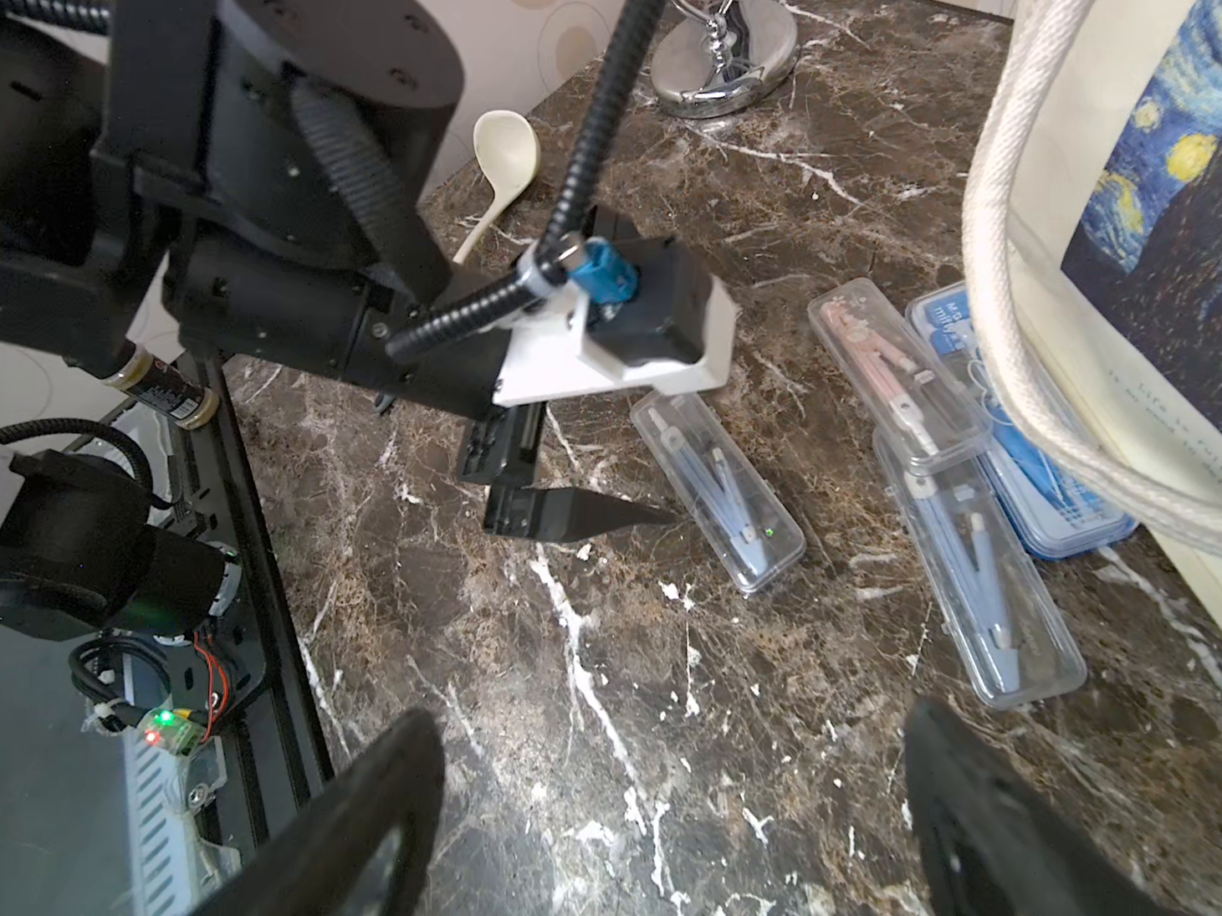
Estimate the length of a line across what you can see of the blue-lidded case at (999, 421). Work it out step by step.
Physical size ≈ 15.7 cm
Opposite edges: (913, 302), (1092, 550)
Apparent size = √((1092 − 913)² + (550 − 302)²) = 306 px
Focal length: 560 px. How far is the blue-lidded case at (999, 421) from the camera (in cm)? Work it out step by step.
Distance from the camera = focal length × physical size ÷ apparent size = 560 × 15.7 ÷ 306 = 28.7 cm
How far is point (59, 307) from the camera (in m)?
0.154
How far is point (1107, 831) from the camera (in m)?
0.225
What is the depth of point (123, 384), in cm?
46.9
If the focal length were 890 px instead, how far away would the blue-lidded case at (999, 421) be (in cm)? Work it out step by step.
Distance from the camera = focal length × physical size ÷ apparent size = 890 × 15.7 ÷ 306 = 45.7 cm
